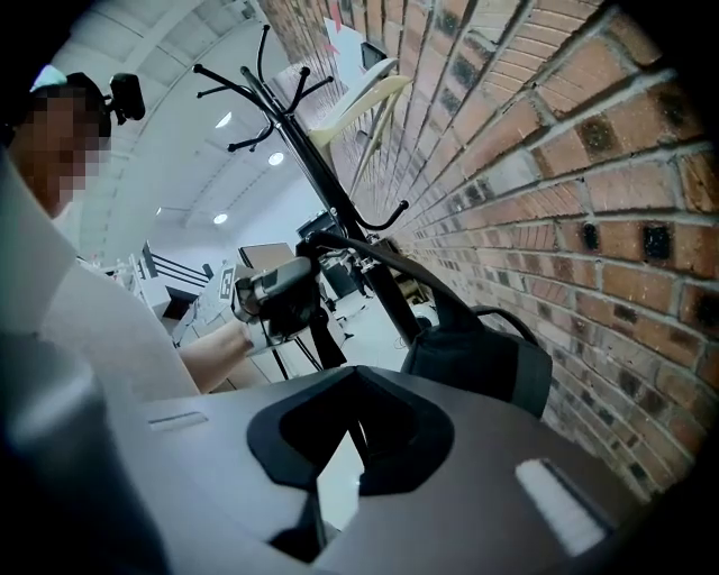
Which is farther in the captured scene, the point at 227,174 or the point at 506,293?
the point at 227,174

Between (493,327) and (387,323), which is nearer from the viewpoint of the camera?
(493,327)

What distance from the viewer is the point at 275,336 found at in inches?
9.22

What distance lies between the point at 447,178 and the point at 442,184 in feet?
0.15

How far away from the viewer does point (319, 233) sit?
0.687 feet

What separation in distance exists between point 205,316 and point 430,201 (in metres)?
2.92

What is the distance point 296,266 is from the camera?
215mm

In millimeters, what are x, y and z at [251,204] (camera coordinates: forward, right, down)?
(5049, -3849, -2838)

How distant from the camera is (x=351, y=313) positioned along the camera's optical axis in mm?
3748

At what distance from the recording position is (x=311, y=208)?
5239mm

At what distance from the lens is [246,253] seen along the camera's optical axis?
165.7cm

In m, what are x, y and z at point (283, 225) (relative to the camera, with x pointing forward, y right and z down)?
(5.365, -2.637, -2.073)

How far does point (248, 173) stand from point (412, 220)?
6.14 m

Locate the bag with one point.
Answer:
(483, 366)

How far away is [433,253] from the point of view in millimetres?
874

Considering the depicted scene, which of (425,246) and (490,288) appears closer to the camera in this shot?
(490,288)

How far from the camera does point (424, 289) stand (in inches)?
62.90

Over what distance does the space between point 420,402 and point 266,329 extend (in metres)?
0.23
